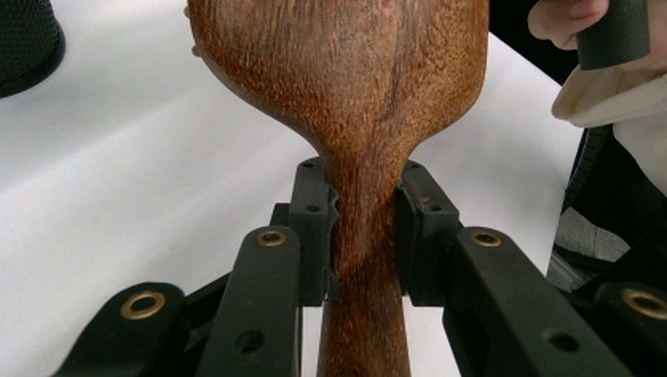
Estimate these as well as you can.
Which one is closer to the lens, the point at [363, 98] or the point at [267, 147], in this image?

The point at [363, 98] is nearer the lens.

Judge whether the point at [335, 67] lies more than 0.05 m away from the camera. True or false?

true

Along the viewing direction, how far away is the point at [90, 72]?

0.188 m.

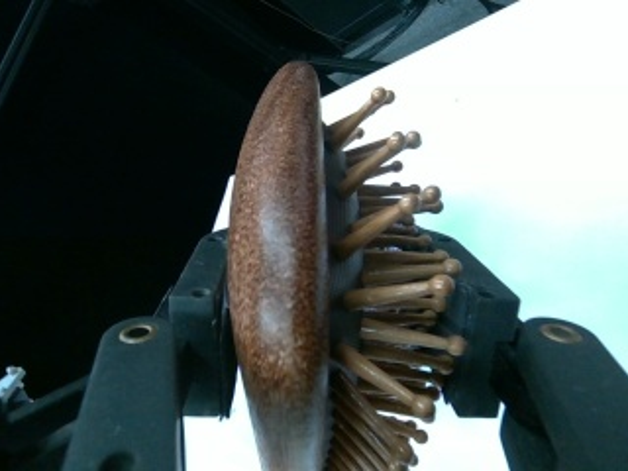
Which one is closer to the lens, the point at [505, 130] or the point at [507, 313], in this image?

The point at [507, 313] is nearer the lens.

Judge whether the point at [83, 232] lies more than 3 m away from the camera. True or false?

false

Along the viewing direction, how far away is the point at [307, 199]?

0.064 m.

